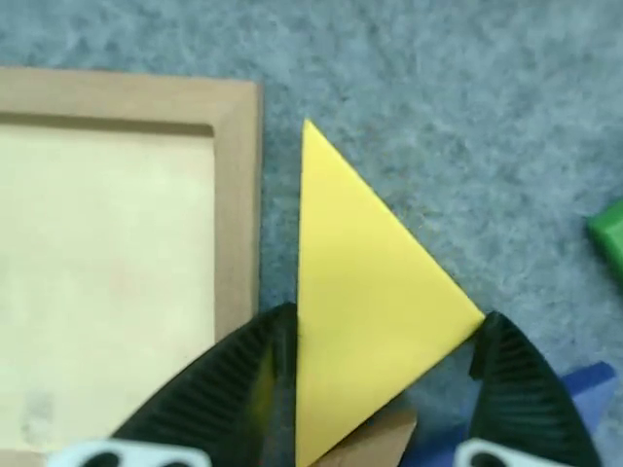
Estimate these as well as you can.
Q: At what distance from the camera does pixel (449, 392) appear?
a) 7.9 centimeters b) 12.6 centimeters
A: b)
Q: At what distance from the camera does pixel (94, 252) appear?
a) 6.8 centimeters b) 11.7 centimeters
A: b)
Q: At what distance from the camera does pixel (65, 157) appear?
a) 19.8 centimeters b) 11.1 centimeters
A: b)
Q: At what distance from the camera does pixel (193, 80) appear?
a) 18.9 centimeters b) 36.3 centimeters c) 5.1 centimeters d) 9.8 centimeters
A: d)
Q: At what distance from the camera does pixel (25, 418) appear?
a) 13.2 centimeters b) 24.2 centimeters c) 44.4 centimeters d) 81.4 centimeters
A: a)
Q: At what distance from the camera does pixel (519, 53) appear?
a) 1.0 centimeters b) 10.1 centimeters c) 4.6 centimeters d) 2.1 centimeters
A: b)
